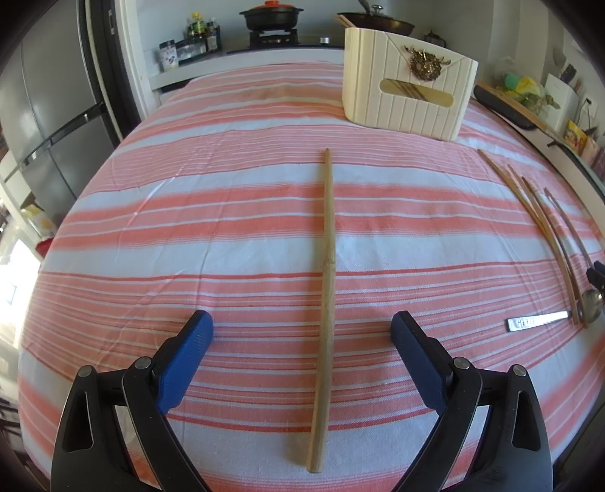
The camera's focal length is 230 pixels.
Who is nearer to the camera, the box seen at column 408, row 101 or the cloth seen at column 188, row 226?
the cloth
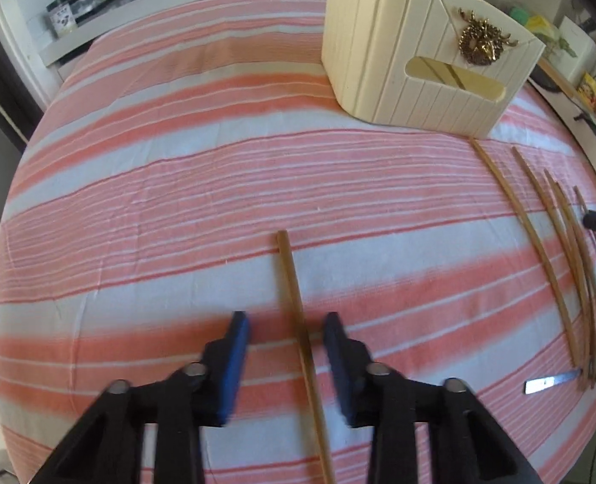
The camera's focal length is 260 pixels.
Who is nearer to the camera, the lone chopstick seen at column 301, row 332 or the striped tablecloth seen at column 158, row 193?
the lone chopstick
